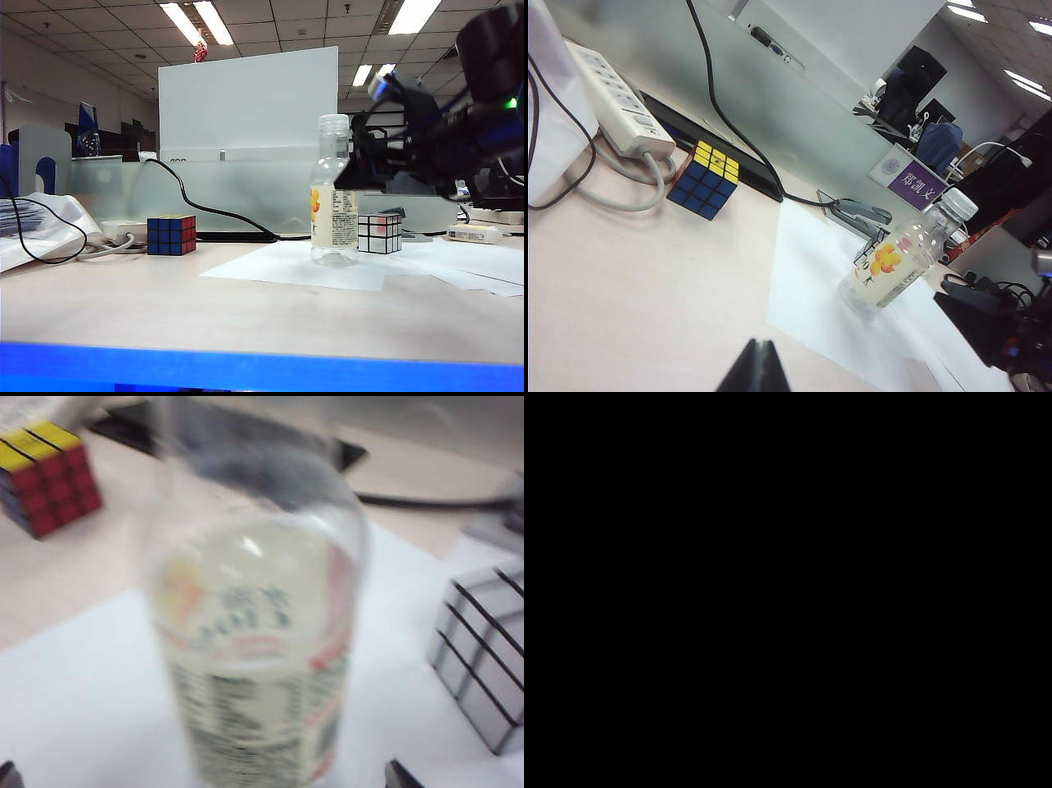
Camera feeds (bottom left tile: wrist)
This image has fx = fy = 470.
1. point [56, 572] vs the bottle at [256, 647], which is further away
point [56, 572]
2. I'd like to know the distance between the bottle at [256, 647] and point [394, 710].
~13.3 centimeters
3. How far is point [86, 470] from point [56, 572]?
~8.1 centimeters
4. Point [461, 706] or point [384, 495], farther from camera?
point [384, 495]
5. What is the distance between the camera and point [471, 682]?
~21.4 centimeters
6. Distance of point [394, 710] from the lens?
~22.8 centimeters
